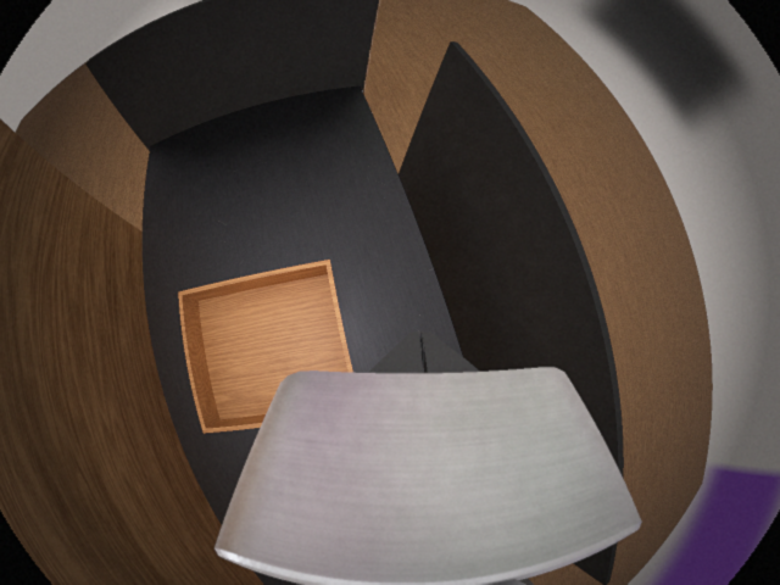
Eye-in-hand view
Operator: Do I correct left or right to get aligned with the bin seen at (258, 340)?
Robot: Easy: left.
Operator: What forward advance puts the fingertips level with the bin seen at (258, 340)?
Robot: Close to 20.2 centimeters.
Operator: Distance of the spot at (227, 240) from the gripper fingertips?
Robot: 42.3 centimeters from the fingertips.
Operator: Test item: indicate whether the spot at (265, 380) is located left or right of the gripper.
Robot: For the spot at (265, 380), it's left.
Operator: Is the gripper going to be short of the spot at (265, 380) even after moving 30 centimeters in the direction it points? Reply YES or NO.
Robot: NO
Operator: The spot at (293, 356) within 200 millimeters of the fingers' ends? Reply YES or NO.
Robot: NO
